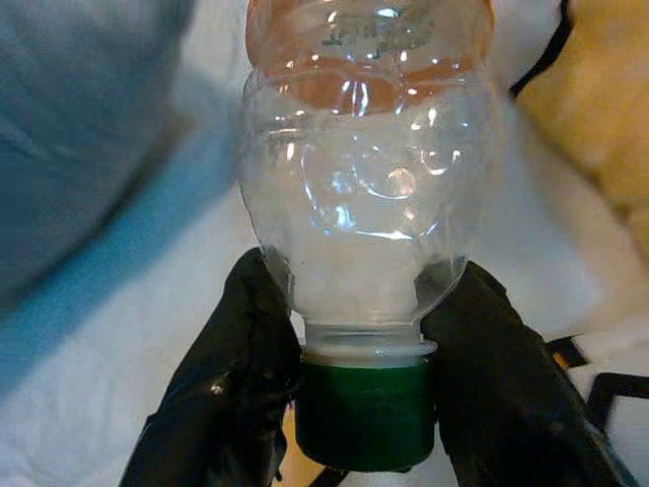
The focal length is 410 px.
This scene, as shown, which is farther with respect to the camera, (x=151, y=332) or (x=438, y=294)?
(x=151, y=332)

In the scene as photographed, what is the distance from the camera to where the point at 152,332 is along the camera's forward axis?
0.199 metres

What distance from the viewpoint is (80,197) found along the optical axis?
0.209 metres

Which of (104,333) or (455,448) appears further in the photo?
(104,333)

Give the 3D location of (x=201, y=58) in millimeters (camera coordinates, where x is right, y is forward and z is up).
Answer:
(-91, 301, 135)

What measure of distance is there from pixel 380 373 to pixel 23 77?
0.564 feet

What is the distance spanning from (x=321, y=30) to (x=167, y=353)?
160 mm

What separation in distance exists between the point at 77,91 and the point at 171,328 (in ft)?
0.359

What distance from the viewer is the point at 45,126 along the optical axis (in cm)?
16.6

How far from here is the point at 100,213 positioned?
23.6cm

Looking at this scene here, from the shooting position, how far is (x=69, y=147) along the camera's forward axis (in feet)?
0.587

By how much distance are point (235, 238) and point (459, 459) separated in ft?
0.520

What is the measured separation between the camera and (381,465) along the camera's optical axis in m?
0.069

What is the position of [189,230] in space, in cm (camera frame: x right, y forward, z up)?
(-7.2, 22.0, 0.6)

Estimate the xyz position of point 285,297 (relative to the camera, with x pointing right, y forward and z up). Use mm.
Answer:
(-8, 81, -11)

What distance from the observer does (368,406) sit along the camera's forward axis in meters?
0.070

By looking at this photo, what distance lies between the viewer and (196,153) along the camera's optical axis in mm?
247

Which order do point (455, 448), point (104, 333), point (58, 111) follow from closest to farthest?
point (455, 448)
point (58, 111)
point (104, 333)

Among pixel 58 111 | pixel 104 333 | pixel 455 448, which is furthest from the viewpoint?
pixel 104 333

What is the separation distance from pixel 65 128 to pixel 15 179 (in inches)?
1.13

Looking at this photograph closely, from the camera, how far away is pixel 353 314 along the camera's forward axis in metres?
0.076

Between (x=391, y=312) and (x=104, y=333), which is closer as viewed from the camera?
(x=391, y=312)
